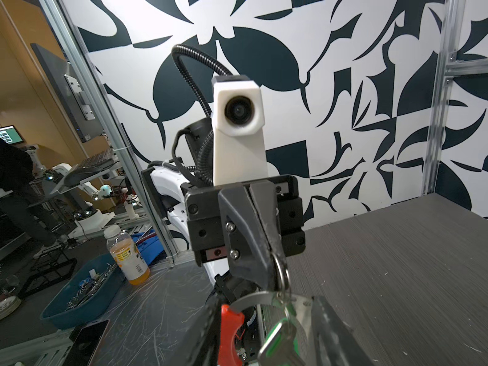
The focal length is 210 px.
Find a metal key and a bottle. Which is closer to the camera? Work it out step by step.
Metal key: at (278, 353), depth ≈ 7.3 cm
Bottle: at (122, 247), depth ≈ 63.2 cm
Comparison: 7.3 < 63.2
Closer to the camera: metal key
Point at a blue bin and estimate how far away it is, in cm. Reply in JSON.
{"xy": [64, 319], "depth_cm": 55.2}
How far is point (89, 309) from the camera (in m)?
0.57
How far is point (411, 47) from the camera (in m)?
0.64
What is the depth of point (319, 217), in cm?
83.5
